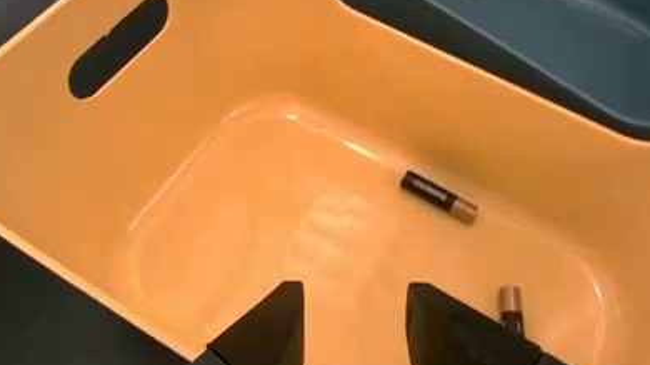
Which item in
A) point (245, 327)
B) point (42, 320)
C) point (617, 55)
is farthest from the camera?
point (617, 55)

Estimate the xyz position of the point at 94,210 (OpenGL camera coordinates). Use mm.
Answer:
(-112, -14, -257)

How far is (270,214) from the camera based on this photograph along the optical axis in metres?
0.30

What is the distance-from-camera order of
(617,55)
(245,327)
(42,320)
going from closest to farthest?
(245,327), (42,320), (617,55)

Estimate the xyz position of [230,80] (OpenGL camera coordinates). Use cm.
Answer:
(-5.5, 5.8, -31.4)

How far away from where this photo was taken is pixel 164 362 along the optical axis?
25.6cm

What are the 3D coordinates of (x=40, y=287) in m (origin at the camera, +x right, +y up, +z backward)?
(-0.148, -0.055, -0.271)

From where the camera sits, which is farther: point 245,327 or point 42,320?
point 42,320

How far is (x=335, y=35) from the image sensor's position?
0.31m

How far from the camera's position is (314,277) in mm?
283

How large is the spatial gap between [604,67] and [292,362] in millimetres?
355

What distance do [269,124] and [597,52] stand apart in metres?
0.23

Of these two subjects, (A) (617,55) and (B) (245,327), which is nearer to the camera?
(B) (245,327)

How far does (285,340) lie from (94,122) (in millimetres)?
193

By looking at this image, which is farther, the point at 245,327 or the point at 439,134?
the point at 439,134

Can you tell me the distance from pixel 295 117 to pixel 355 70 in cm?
4.8

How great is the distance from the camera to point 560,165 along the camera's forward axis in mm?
292

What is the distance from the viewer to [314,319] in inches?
10.66

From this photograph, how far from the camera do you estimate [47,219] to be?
22.6cm

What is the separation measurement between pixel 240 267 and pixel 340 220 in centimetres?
6.1

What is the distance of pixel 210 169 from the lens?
0.31 meters

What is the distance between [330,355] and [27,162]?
162mm

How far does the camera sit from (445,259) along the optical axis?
293 mm
